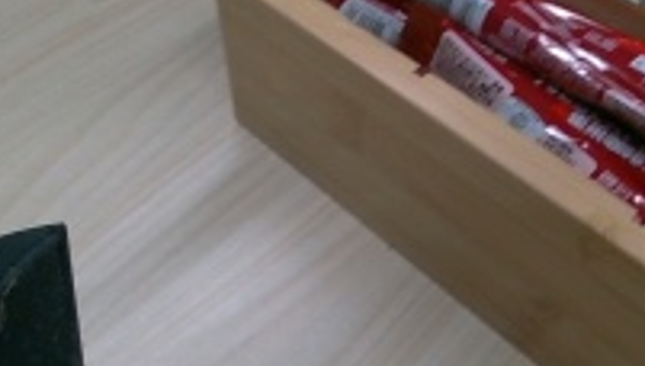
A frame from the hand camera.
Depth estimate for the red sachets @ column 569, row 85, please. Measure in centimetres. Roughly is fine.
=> 19 centimetres
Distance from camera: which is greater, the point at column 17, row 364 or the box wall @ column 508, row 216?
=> the box wall @ column 508, row 216
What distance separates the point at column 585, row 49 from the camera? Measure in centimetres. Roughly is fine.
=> 19 centimetres
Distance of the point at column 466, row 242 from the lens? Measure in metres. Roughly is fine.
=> 0.21 metres
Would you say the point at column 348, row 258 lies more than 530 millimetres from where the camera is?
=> no
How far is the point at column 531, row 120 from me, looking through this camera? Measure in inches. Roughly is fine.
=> 7 inches
